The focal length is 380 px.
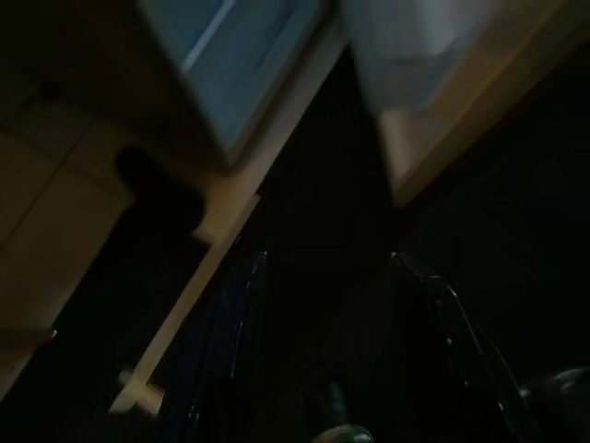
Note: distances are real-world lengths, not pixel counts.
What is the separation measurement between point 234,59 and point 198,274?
0.34 m

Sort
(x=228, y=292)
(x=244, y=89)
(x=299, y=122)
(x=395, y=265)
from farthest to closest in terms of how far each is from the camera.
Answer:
(x=299, y=122) > (x=244, y=89) > (x=395, y=265) > (x=228, y=292)

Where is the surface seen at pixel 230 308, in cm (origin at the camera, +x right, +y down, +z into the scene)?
(-1.4, 1.8, 7.9)

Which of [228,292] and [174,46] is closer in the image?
[228,292]

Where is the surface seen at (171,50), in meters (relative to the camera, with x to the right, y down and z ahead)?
(-0.120, -0.161, 0.356)

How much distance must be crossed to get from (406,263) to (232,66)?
0.46 m

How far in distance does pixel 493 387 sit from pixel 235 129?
0.57 m

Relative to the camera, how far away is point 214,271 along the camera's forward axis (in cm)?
62.3

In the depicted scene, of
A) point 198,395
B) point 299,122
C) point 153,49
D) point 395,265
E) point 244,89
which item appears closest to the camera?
point 198,395

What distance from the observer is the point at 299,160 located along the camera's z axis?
0.67m

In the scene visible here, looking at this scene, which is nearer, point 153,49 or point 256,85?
point 153,49

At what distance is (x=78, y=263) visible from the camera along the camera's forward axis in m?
0.64

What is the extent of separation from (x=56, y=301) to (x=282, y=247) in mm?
384

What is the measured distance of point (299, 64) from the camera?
2.399 ft

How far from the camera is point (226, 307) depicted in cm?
8.0

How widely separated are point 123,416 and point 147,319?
143mm

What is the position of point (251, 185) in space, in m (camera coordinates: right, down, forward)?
(-0.083, -0.060, 0.665)

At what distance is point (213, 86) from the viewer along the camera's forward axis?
0.47 metres

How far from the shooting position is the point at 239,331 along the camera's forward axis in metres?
0.07

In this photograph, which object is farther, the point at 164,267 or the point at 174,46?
the point at 164,267

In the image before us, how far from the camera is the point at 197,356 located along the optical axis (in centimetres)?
7.0

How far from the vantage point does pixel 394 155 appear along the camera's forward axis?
2.140 ft

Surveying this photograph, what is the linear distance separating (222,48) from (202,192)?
0.28m
